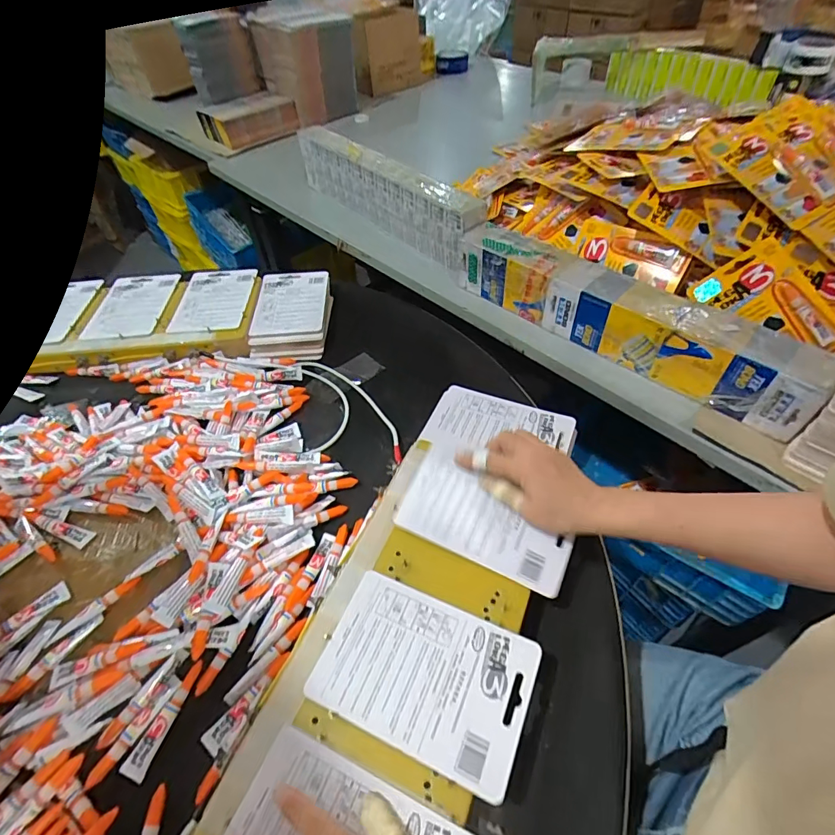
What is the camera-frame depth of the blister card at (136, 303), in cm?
71.4
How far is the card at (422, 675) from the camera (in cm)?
36.3
